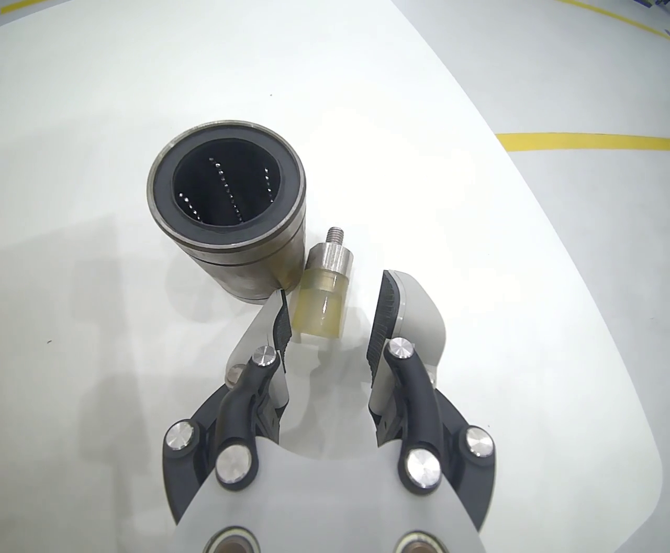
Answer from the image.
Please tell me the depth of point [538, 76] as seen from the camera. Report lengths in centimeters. About 122.9 centimeters.
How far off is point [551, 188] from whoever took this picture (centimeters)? About 106.3 centimeters.
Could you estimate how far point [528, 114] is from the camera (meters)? About 1.152 meters.
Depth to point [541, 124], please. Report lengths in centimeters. About 115.5 centimeters.
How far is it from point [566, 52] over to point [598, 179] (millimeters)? About 964 millimeters.
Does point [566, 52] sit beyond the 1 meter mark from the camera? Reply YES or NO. YES.
